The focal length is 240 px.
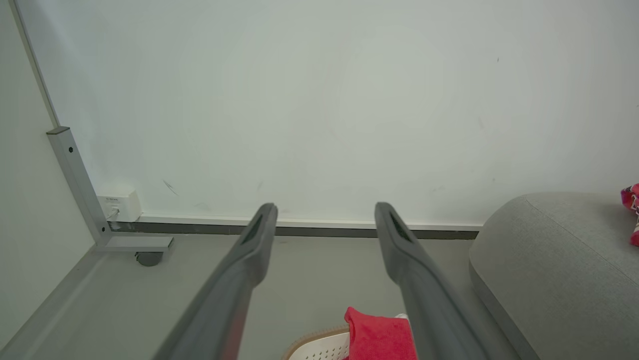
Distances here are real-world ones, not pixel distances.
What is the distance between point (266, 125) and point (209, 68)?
0.186m

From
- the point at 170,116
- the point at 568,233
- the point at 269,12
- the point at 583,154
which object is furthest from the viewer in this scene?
the point at 583,154

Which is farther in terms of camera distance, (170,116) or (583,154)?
(583,154)

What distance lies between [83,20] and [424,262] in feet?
2.669

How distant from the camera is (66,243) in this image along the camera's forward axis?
0.527m

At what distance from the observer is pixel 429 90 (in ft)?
2.098

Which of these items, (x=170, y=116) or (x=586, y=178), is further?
(x=586, y=178)

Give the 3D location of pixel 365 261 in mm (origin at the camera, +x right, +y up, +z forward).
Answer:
(149, -229, 788)

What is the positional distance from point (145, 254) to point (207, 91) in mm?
474

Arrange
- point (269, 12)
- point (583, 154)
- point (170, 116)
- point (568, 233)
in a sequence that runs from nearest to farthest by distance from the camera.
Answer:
point (568, 233), point (269, 12), point (170, 116), point (583, 154)

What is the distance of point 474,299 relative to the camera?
26.76 inches

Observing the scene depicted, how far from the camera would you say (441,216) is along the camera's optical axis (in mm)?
863

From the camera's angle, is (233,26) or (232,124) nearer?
(233,26)

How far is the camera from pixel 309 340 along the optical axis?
0.412 meters

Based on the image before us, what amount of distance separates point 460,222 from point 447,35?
2.024 ft

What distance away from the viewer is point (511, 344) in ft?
1.836

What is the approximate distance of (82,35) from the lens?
517 millimetres

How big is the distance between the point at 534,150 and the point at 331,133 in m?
0.655

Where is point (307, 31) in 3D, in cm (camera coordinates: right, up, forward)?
(-2.9, 36.7, 55.3)

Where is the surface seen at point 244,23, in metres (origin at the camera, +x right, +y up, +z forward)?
(-0.168, 0.376, 0.536)

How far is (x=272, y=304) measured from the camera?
632mm

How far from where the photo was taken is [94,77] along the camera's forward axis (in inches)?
22.12

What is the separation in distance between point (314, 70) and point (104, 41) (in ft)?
1.603
